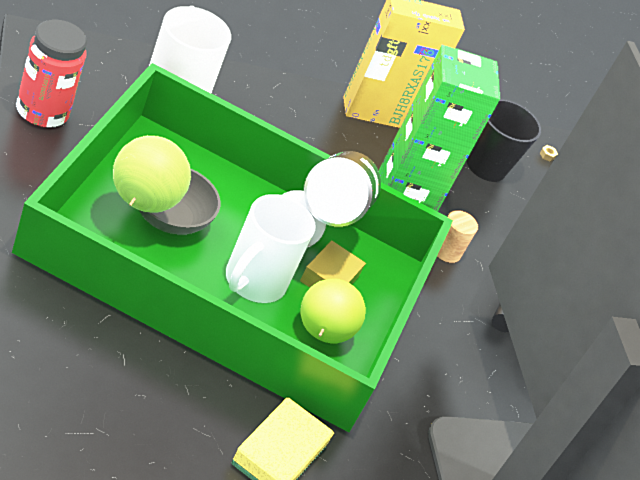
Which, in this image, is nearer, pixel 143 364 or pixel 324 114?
pixel 143 364

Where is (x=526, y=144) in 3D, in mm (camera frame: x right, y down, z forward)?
(263, -122, 1706)

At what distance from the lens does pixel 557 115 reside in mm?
3578

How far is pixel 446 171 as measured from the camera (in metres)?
1.599

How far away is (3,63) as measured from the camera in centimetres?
160.3

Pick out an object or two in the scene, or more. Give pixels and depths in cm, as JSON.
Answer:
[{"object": "block", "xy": [333, 266], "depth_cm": 150.9}, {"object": "box", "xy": [399, 59], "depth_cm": 169.2}]

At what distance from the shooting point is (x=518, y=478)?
4.375 feet

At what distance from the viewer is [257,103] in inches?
67.37

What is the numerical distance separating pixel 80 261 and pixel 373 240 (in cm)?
38.4

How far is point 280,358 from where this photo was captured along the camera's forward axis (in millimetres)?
1355

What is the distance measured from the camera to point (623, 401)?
1.213m

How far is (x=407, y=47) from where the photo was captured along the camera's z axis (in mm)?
1679

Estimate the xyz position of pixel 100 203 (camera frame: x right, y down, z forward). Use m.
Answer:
(-0.245, -0.041, 1.490)

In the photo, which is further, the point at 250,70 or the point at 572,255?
the point at 250,70

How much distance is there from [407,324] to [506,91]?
2149mm

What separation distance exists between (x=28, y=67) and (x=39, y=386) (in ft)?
1.304

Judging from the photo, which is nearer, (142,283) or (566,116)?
(142,283)

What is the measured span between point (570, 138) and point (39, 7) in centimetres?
206.8
